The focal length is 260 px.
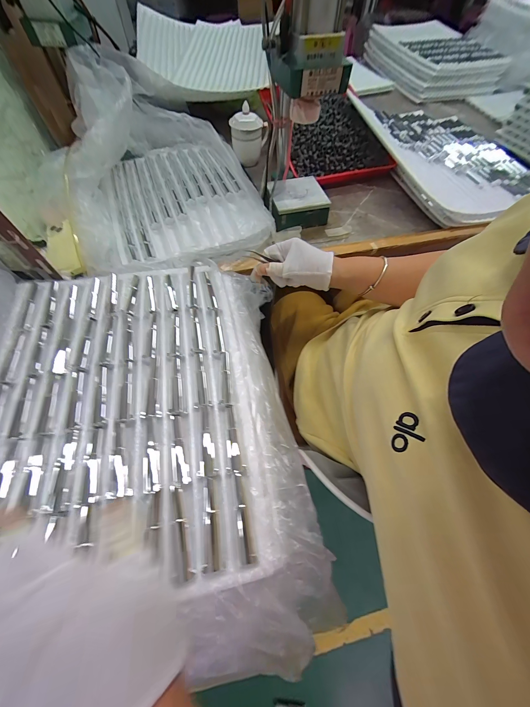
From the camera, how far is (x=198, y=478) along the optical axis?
0.276 m

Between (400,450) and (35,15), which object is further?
(35,15)

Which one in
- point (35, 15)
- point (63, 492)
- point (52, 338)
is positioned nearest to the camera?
point (63, 492)

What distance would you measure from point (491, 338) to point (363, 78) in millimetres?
1489

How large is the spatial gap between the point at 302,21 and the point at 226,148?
1.204 feet

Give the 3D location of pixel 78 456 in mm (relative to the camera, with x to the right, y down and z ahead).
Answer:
(-204, 112, 281)

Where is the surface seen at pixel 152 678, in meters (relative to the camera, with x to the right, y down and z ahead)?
(-0.061, 0.176, 0.140)

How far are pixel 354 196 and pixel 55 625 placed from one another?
857 mm

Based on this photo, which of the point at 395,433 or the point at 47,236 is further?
the point at 47,236

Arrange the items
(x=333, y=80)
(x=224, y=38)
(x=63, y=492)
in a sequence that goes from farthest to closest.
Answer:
(x=224, y=38) > (x=333, y=80) > (x=63, y=492)

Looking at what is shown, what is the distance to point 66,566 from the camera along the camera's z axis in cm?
16.5

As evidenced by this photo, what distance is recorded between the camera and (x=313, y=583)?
0.245 m

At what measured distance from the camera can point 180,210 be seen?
0.567 metres

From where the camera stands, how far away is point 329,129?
69.8 centimetres

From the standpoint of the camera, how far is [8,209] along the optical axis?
1.511 feet

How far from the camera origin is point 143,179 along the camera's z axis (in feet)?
2.105

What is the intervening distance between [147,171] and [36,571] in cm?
80.4

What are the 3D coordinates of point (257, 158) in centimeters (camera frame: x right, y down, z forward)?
(-2.1, -56.2, 74.1)

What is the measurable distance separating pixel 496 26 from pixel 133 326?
174.3 cm

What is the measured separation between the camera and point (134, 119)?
0.641 m

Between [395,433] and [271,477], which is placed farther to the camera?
[271,477]

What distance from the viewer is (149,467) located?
27.5 centimetres

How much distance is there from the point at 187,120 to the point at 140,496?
0.860 metres
